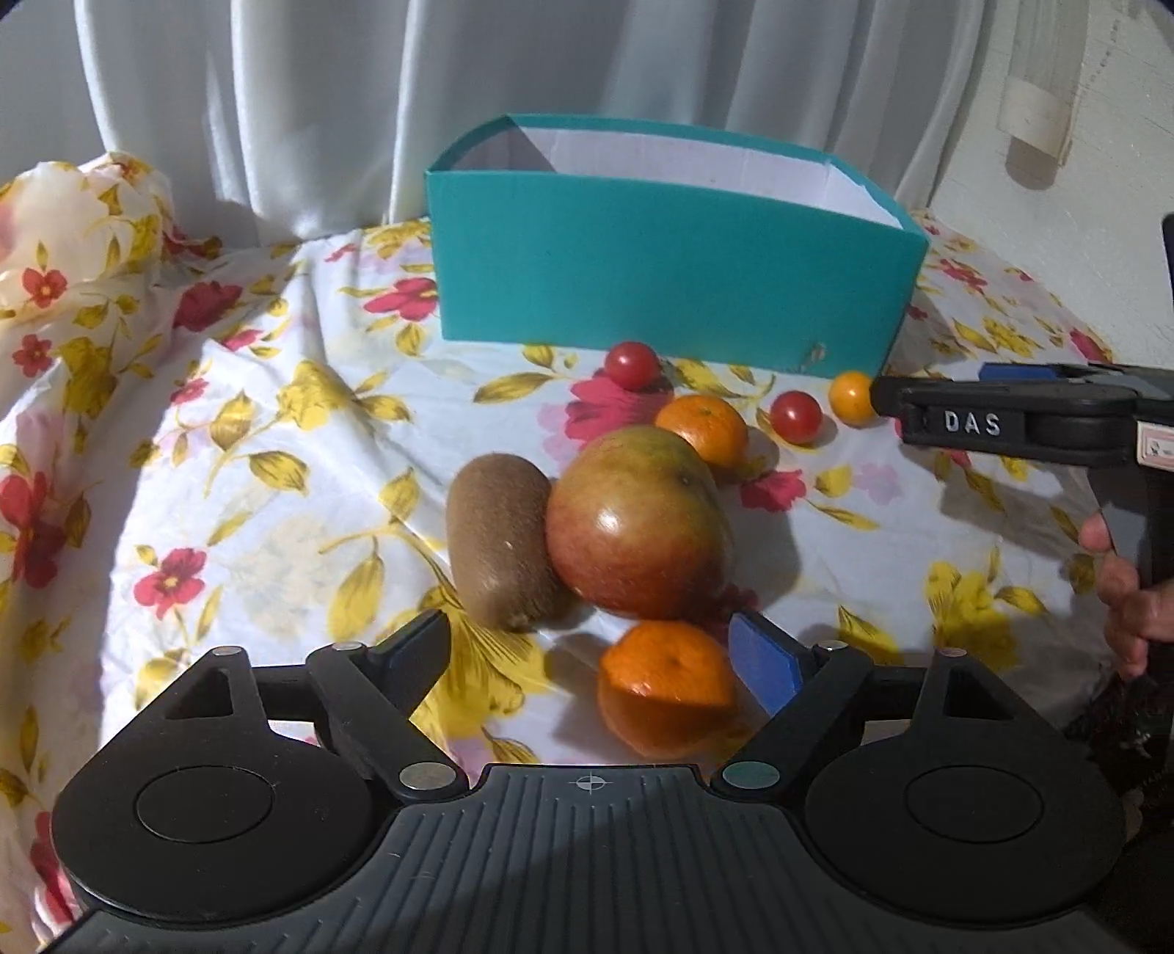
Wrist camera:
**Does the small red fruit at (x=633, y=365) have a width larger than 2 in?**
no

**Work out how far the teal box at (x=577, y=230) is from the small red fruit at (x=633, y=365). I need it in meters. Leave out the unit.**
0.079

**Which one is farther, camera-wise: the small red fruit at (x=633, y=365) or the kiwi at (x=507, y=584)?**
small red fruit

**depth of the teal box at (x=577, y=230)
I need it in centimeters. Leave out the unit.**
26.8

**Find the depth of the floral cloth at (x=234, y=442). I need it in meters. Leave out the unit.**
0.262

